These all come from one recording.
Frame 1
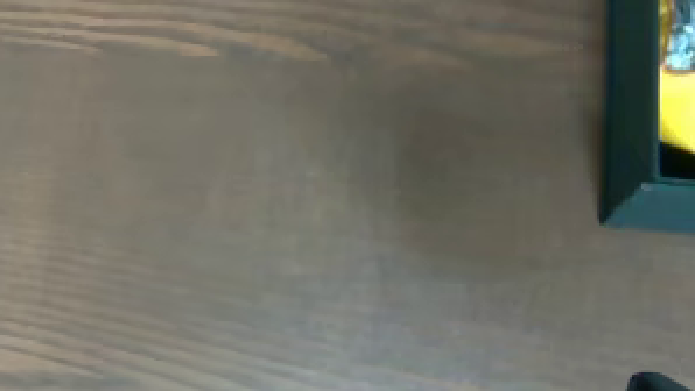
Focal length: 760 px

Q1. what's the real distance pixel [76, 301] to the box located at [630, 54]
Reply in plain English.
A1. 29.8 centimetres or so.

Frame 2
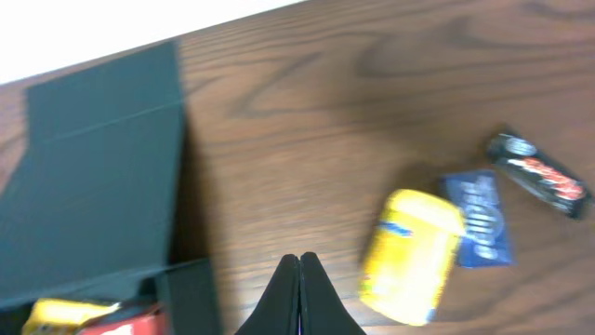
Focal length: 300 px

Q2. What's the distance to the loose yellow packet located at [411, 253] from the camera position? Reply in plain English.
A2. Depth: 21.8 centimetres.

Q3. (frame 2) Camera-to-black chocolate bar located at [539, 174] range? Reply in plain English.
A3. The black chocolate bar located at [539, 174] sits about 24.6 centimetres away.

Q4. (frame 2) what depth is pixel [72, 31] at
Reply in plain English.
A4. That's 33.8 centimetres.

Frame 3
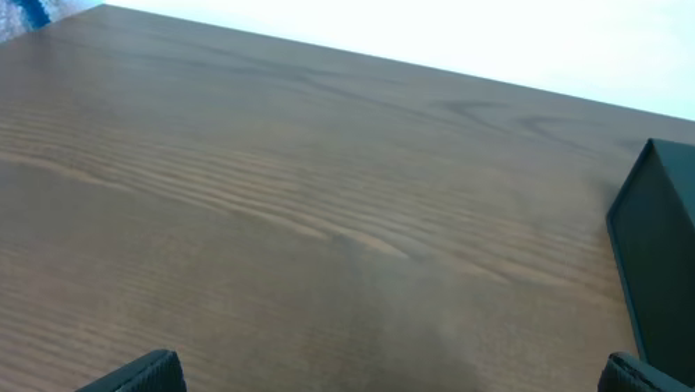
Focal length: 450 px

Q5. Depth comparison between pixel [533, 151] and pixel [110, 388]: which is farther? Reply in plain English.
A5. Pixel [533, 151] lies farther out.

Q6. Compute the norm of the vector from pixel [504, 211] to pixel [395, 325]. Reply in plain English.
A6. About 15.5 centimetres, straight-line.

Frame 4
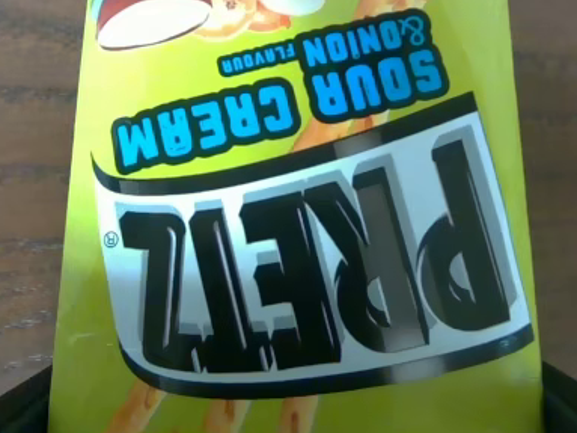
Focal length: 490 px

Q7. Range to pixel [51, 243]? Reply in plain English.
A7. The camera is 10.2 centimetres from pixel [51, 243].

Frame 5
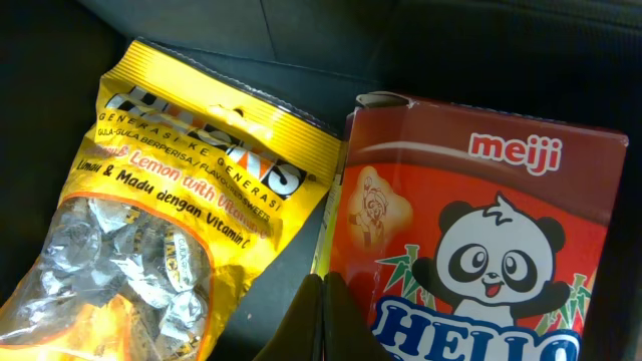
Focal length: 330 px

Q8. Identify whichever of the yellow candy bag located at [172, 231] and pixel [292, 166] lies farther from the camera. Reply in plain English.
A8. That's pixel [292, 166].

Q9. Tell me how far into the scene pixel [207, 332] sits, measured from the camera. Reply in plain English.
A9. The camera is 11.7 centimetres from pixel [207, 332].

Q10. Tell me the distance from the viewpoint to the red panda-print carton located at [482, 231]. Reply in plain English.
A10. Somewhere near 8.3 centimetres.

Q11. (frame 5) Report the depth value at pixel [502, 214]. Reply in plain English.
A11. That's 8.3 centimetres.

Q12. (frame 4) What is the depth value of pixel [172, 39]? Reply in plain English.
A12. It's 7.7 centimetres away.

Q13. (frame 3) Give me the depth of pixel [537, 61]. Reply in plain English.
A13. About 57.7 centimetres from the camera.

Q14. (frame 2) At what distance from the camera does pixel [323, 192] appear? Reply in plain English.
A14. I'd say 28.9 centimetres.

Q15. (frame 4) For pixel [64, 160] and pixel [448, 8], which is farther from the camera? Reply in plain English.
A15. It would be pixel [64, 160].

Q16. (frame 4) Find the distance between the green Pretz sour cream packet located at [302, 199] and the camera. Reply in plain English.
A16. Depth: 7.1 centimetres.

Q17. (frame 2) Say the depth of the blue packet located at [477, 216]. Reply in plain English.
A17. Approximately 24.3 centimetres.

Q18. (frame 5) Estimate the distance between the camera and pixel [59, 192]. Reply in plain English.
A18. Its depth is about 12.1 centimetres.

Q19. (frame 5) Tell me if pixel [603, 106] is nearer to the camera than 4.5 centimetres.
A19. No

